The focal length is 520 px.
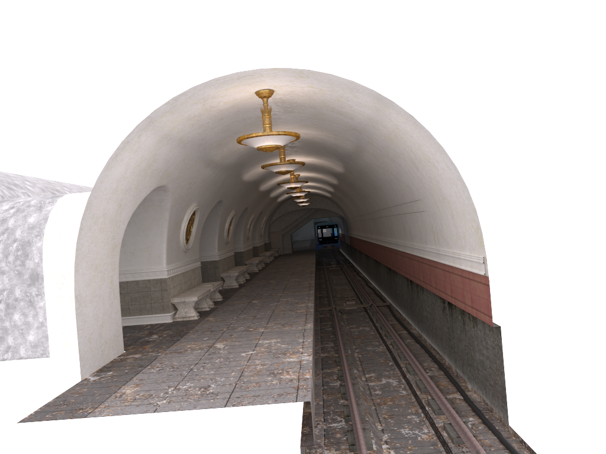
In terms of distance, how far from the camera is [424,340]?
39.8ft

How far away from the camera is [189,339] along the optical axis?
371 inches

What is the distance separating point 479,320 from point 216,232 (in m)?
11.0

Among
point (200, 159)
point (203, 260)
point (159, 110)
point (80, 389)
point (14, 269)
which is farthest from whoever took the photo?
point (203, 260)

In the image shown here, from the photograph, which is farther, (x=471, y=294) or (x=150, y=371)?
(x=471, y=294)

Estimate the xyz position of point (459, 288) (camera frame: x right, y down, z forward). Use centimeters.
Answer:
(255, 100, 854)

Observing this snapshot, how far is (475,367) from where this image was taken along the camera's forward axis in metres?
8.36

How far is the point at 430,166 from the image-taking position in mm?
8194

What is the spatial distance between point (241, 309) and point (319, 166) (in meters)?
7.37

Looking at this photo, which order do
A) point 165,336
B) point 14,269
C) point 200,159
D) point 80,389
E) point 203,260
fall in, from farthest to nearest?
point 203,260
point 200,159
point 165,336
point 14,269
point 80,389

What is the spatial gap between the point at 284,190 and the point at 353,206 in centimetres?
413

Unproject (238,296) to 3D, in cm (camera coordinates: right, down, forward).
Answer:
(-186, 200, 1509)

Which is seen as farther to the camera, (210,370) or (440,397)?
(440,397)

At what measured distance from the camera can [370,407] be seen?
8442 mm

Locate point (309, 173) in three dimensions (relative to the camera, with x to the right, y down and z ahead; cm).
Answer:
(27, -216, 2115)

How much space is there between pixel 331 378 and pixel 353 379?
447mm

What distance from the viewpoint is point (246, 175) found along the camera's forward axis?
16.4 metres

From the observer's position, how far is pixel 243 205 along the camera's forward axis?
20.7 meters

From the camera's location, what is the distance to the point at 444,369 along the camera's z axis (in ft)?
31.1

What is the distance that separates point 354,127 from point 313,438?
5943 millimetres

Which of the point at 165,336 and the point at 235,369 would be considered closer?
the point at 235,369

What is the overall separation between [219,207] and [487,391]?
35.8ft

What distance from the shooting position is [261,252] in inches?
1223
